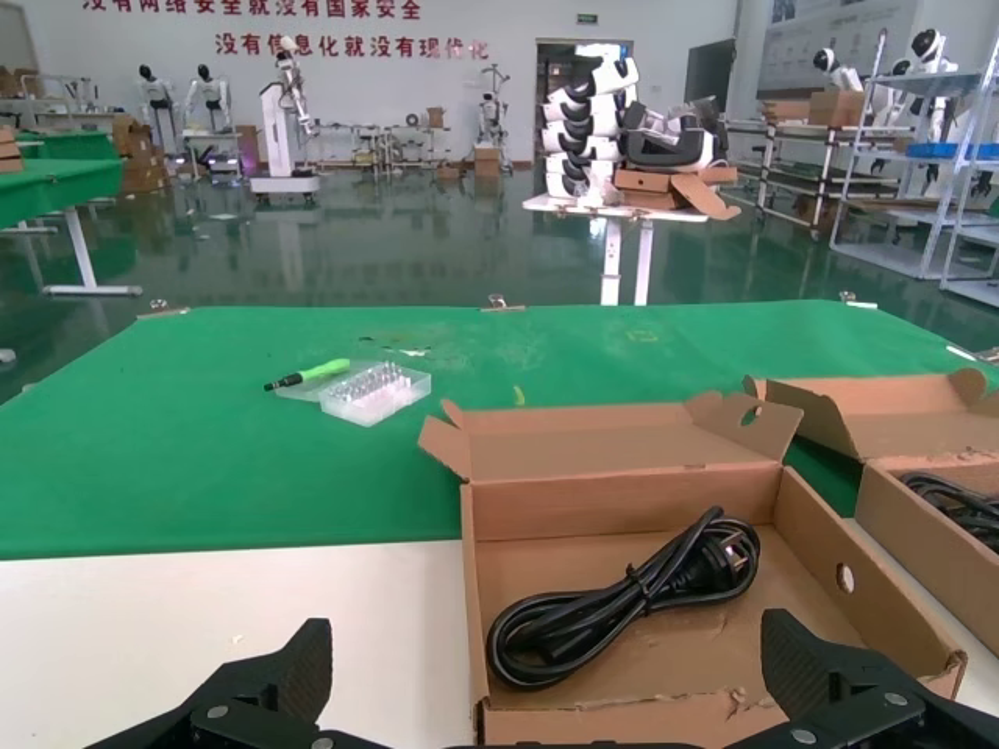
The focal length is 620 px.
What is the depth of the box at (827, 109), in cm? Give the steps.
Real size ≈ 36.8 cm
Endpoints: (809, 109), (862, 109)
Apparent size = 862 - 809 = 53 px
Distance from the camera = focal length * real size / apparent size = 620 * 36.8 / 53 = 430.5 cm
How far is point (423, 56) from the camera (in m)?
6.122
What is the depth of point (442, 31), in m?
6.035
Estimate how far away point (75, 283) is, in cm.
349.2
